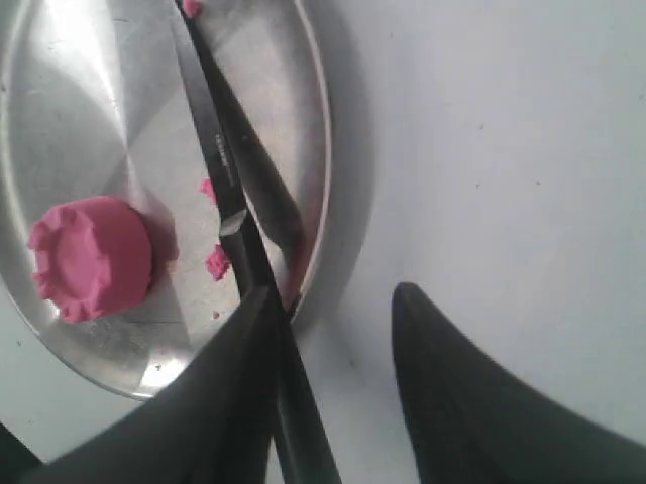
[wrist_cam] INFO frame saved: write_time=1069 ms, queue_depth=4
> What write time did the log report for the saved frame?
1069 ms
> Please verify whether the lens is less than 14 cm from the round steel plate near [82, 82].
No
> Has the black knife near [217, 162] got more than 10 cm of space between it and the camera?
Yes
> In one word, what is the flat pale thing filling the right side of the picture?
Table
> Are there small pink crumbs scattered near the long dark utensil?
Yes, there are a few.
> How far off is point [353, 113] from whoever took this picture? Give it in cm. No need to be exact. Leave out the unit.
21
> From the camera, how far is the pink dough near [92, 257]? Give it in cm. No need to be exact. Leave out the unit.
25
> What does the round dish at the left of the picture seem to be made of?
It seems to be made of shiny metal.
